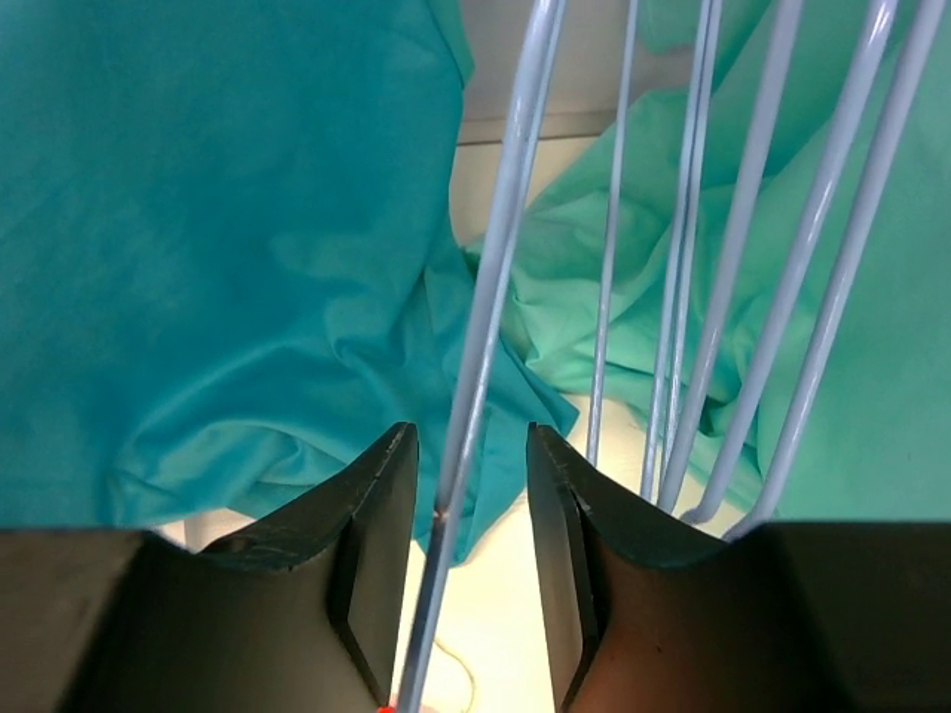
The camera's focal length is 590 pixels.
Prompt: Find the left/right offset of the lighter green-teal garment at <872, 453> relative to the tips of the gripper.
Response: right: 20 cm

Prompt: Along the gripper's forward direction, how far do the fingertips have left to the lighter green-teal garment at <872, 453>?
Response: roughly 7 cm

